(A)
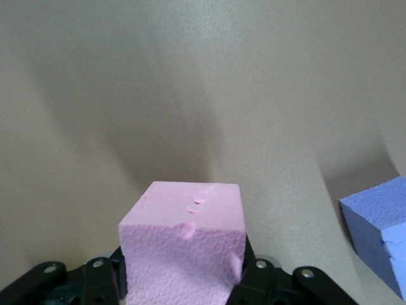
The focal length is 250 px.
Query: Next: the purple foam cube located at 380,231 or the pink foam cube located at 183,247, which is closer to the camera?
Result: The pink foam cube.
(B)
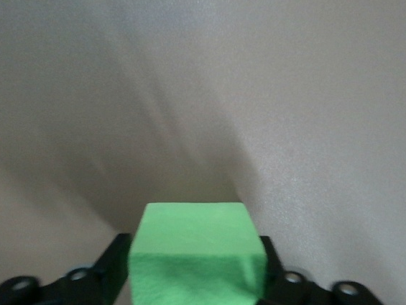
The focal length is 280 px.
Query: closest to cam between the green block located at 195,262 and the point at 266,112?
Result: The green block located at 195,262.
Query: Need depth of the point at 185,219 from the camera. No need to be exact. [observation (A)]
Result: Approximately 5 in.
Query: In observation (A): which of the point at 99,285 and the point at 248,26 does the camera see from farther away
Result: The point at 248,26.
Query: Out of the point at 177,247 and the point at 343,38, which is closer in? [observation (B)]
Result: The point at 177,247.
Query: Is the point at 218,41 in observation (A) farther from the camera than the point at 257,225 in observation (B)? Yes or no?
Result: Yes.
